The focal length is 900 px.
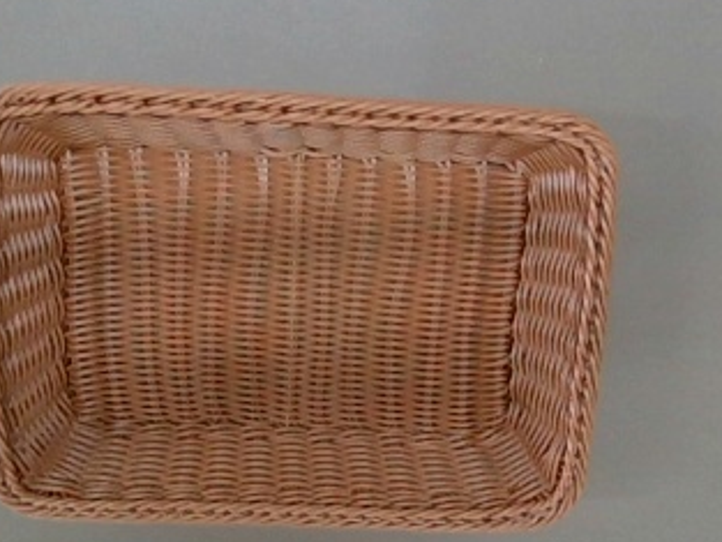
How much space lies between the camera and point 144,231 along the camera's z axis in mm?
522

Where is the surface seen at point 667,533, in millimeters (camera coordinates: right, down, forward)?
(202, 173, 601)

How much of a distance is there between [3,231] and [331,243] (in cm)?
18.4

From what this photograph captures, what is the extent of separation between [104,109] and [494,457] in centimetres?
30.8

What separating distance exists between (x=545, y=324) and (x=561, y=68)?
5.91 inches

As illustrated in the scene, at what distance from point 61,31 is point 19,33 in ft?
0.077

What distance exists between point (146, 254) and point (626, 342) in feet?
0.984

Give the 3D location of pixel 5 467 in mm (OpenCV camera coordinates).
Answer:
(-197, 109, 495)

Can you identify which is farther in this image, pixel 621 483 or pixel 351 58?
pixel 621 483

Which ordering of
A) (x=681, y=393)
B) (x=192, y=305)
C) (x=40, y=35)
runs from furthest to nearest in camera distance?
(x=681, y=393)
(x=192, y=305)
(x=40, y=35)

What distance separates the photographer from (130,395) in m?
0.548

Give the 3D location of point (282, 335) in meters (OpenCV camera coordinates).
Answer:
(-0.048, 0.039, 0.545)

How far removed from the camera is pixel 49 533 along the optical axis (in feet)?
1.877

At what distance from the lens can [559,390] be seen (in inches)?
20.55

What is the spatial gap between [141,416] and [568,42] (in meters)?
0.340

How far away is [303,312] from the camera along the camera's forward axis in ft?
1.781

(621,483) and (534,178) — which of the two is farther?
(621,483)

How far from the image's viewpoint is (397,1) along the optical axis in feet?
1.653

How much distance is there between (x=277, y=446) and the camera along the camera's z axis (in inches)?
21.62

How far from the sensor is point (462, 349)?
55.4 centimetres

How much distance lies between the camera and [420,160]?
0.520 meters

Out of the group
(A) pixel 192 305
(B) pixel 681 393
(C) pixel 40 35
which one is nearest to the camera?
(C) pixel 40 35

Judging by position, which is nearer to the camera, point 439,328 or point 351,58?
point 351,58
